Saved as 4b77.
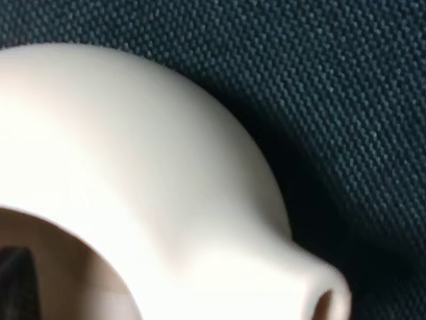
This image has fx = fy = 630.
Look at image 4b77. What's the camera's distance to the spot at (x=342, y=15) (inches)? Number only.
5.4

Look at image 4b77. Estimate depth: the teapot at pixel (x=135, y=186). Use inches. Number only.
3.9

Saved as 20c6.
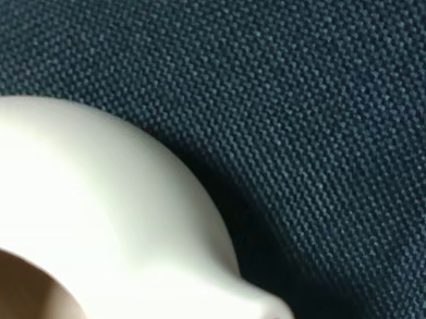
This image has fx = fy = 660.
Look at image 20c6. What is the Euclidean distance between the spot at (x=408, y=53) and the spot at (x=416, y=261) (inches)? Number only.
1.9

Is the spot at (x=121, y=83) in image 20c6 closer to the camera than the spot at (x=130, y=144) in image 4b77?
Nope

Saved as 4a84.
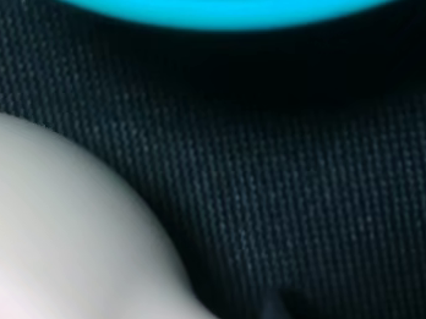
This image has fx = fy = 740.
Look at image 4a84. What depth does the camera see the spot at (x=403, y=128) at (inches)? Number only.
6.3

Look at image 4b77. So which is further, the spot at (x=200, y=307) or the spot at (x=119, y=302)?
spot at (x=119, y=302)

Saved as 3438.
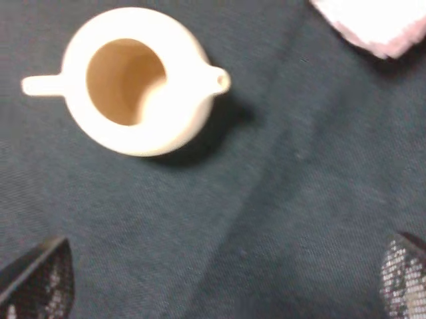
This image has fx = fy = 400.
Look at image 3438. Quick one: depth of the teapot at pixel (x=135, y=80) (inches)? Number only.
11.1

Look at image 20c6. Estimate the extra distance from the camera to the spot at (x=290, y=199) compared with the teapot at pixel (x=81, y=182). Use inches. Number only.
1.8

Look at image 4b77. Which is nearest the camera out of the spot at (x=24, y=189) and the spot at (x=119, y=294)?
spot at (x=24, y=189)

